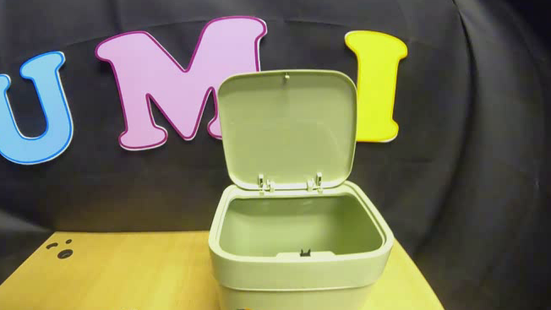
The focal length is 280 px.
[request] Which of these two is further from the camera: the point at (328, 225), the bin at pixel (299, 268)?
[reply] Farther: the point at (328, 225)
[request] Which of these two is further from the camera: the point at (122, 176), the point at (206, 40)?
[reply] Farther: the point at (122, 176)
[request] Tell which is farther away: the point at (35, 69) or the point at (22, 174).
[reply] My answer is the point at (22, 174).
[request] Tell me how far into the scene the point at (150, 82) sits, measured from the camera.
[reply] Close to 49.6 cm.
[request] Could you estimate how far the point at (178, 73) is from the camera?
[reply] It's about 50.2 cm away.
